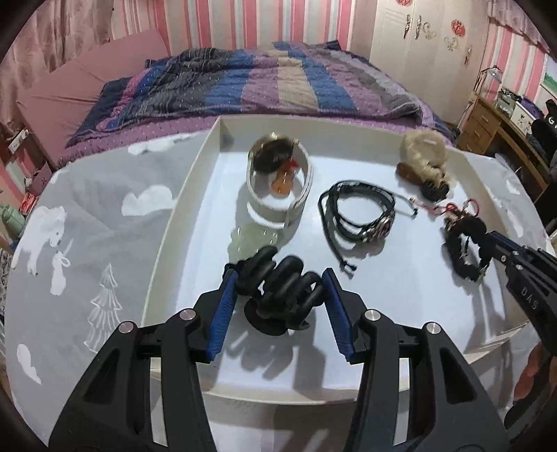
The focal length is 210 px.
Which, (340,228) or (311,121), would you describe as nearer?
(340,228)

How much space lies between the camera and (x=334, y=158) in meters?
0.223

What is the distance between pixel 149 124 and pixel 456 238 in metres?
1.097

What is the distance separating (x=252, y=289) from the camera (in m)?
0.116

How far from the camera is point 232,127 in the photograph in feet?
0.719

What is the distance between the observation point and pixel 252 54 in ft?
4.367

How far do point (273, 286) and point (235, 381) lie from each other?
6.8cm

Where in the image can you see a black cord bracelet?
(358, 216)

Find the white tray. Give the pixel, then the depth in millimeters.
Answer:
(181, 239), 146 millimeters

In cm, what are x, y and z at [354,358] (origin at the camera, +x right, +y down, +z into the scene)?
(2.7, 4.7, 6.0)

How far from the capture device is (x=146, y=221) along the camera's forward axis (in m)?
0.169

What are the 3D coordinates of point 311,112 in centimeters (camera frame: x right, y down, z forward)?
(13.4, -44.4, 78.5)

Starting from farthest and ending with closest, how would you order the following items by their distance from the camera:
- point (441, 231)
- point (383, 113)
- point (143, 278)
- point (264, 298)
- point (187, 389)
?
point (383, 113) → point (441, 231) → point (143, 278) → point (264, 298) → point (187, 389)

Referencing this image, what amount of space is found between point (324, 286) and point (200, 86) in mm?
1177

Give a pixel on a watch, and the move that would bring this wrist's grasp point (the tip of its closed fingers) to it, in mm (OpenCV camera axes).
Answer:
(278, 185), offset (1, -68, 61)

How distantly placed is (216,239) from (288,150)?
0.327 ft

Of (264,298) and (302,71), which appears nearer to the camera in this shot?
(264,298)

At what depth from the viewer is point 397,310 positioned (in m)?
0.133

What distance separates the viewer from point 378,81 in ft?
3.388

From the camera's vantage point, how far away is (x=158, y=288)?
112 mm
